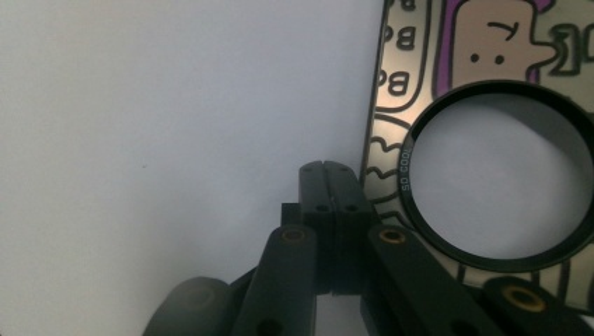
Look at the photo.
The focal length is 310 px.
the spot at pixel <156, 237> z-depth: 129 millimetres
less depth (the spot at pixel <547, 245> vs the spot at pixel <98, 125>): The spot at pixel <547, 245>
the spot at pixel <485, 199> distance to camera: 102 millimetres
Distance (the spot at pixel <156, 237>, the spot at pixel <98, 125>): 59 millimetres
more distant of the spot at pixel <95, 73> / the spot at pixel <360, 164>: The spot at pixel <95, 73>
